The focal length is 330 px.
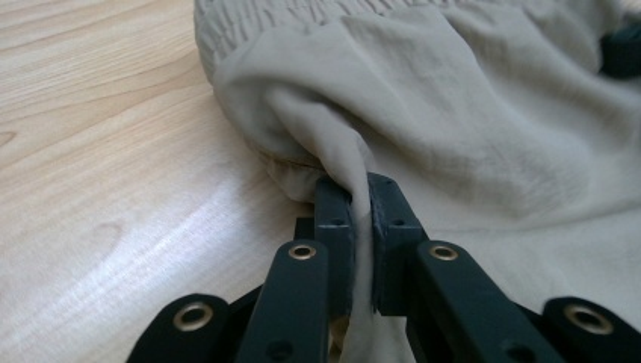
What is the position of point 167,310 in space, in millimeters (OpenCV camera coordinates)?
(-28, 24, 60)

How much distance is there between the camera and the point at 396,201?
3.58 inches

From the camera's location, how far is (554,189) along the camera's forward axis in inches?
5.93

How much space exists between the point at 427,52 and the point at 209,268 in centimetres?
12.5

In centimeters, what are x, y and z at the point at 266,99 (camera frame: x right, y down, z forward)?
(-1.8, -2.7, 10.8)

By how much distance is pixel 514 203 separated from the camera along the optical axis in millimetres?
146

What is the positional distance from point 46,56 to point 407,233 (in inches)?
7.51

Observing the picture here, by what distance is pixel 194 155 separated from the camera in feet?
0.492

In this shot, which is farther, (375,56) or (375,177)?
(375,56)

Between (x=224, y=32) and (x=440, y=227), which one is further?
(x=440, y=227)

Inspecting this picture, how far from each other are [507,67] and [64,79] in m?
0.217

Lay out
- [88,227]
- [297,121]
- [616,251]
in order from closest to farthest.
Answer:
[297,121]
[88,227]
[616,251]

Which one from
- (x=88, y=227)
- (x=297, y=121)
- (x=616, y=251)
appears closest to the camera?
(x=297, y=121)

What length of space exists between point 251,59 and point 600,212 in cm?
18.3

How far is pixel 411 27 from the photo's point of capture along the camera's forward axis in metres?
0.139

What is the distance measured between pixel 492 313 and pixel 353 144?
6.0cm

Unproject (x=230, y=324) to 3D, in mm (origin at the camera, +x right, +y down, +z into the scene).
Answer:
(-17, 26, 61)

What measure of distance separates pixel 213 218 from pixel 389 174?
0.248 ft

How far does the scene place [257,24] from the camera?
4.82 inches

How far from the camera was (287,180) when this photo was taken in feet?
0.413

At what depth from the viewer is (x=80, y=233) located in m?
0.128

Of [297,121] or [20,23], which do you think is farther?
[20,23]

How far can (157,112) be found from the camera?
157mm
